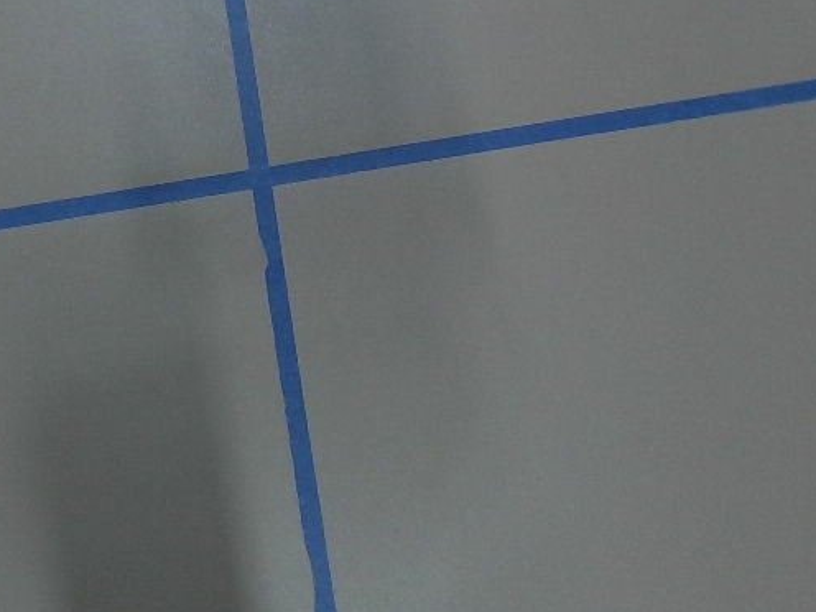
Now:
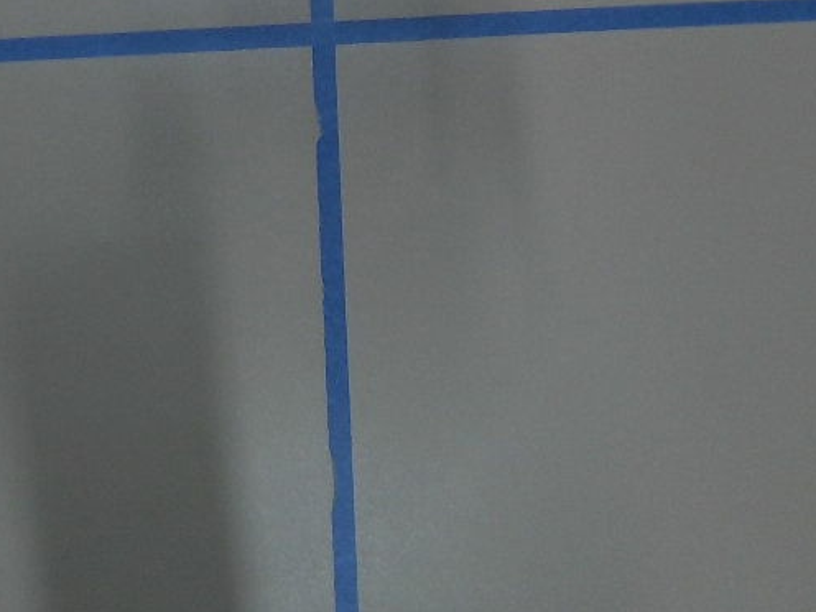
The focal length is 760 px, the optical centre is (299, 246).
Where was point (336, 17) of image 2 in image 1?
[271, 162]
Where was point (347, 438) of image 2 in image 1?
[321, 536]
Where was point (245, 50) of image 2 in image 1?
[196, 198]
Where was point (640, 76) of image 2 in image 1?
[538, 184]
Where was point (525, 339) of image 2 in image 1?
[470, 426]
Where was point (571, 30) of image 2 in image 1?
[473, 152]
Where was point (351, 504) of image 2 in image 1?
[331, 598]
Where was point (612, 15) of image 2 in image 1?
[506, 135]
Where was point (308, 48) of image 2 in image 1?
[249, 192]
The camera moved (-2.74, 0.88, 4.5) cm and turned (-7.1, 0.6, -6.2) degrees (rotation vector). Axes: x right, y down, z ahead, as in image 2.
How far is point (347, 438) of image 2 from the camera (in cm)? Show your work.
Same point in image 1: (321, 536)
Lens distortion: small
Without the rotation = (321, 536) rotated by (7.1, -0.6, 6.2) degrees = (287, 433)
Shift in x = 287 − 347 = -60 px
Pixels from centre = 287 − 299 = -12 px
Depth = (focal length × move right − pixels from centre × move ahead) / shift = (760 × (-2.74) − (-12) × 4.5) / (-60) = (-2082.4 − (-54)) / (-60) = -2028.4 / (-60) = 33.8 cm
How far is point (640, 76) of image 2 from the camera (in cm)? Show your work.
Same point in image 1: (538, 184)
Lens distortion: small
Without the rotation = (538, 184) rotated by (7.1, -0.6, 6.2) degrees = (543, 115)
Shift in x = 543 − 640 = -97 px
Pixels from centre = 543 − 299 = 244 px
Depth = (focal length × move right − pixels from centre × move ahead) / shift = (760 × (-2.74) − 244 × 4.5) / (-97) = (-2082.4 − 1098) / (-97) = -3180.4 / (-97) = 32.8 cm
